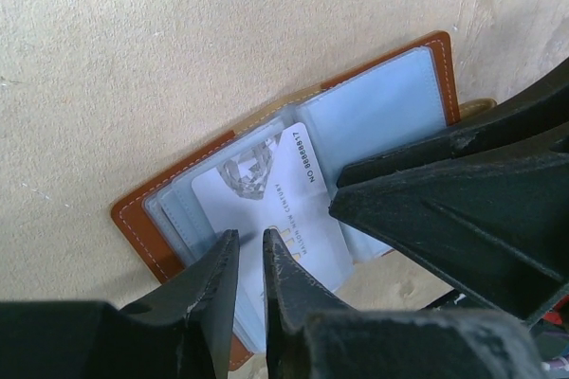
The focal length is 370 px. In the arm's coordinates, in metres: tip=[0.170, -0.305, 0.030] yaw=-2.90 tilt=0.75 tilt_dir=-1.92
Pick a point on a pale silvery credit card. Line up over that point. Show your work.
Pale silvery credit card: pixel (270, 186)
Where the gripper would land: (244, 233)
Gap right in the image ~ 0.012 m
Gap up in the image ~ 0.019 m
Image right, in the arm's axes = (cos(yaw), sin(yaw)) = (cos(-2.90), sin(-2.90)) = (-0.971, -0.239)
Image up, in the arm's axes = (-sin(yaw), cos(yaw)) = (0.239, -0.971)
Move = gap right * image right + gap up * image up = 0.012 * (-0.971, -0.239) + 0.019 * (0.239, -0.971) = (-0.007, -0.021) m
Target = tip + move = (0.170, -0.305) + (-0.007, -0.021) = (0.163, -0.326) m
Distance to move = sqrt((-0.007)**2 + (-0.021)**2) = 0.022 m
Lined up before moving (within 0.02 m)? 0.022 >= 0.02, so no
